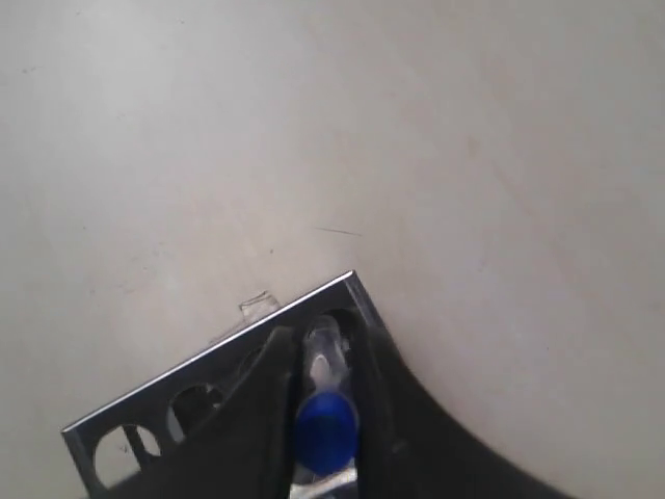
[request] What's the range from the camera to point <147, 232> (inches)? Round it.
[reply] approximately 10 inches
[request] What depth does the camera see point <603, 363> at (inches)? Round it.
[reply] approximately 10 inches
[request] Does point <285, 172> lie beyond 8 inches of the camera? Reply YES or NO.
[reply] YES
[request] how far away is point <29, 130> from the camera in this shot
Use inches. Round it.
[reply] approximately 11 inches
[request] Where along the depth axis is point <113, 79>, counting from the camera (inches)? Round it.
[reply] approximately 11 inches
